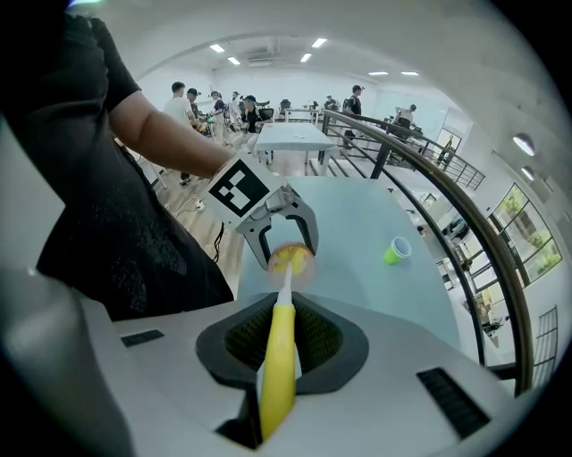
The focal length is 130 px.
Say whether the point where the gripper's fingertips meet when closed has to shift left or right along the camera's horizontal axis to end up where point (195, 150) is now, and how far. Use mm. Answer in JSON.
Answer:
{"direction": "left", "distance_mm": 136}

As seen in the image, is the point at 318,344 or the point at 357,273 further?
the point at 357,273

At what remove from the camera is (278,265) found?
21.8 cm

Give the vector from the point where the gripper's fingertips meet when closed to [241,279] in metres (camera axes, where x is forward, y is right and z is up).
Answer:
(0.293, -0.128, -0.115)

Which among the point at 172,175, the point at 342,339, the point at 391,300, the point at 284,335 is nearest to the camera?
the point at 342,339

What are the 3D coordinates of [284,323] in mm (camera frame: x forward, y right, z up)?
(78, 0, -64)

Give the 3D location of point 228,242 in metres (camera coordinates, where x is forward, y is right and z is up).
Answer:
(1.405, -0.613, -0.168)

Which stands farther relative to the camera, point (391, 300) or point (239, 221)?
point (391, 300)

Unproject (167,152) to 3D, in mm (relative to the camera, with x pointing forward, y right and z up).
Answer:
(158, -187, 120)

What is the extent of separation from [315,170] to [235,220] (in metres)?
2.317

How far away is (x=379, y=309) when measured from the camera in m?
0.329

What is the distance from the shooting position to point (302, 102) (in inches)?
163.19

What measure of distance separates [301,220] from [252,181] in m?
0.102

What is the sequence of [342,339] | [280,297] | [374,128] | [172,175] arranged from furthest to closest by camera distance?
[172,175]
[374,128]
[280,297]
[342,339]

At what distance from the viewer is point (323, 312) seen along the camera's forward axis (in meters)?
0.072

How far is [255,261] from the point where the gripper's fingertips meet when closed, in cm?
35.0

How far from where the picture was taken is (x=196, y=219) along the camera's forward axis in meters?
1.625

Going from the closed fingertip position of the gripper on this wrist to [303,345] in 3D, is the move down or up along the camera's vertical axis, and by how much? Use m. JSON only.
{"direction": "down", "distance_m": 0.032}

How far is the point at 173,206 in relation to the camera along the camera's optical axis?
1.805 meters

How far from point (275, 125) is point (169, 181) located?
2.506 metres

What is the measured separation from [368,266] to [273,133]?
175.3cm

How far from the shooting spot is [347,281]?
391 millimetres

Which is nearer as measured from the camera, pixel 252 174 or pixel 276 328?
pixel 276 328

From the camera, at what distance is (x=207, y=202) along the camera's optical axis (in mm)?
134

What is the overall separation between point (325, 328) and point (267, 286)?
0.356m

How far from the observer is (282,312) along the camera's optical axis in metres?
0.086

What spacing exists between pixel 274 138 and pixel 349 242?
1.378 metres
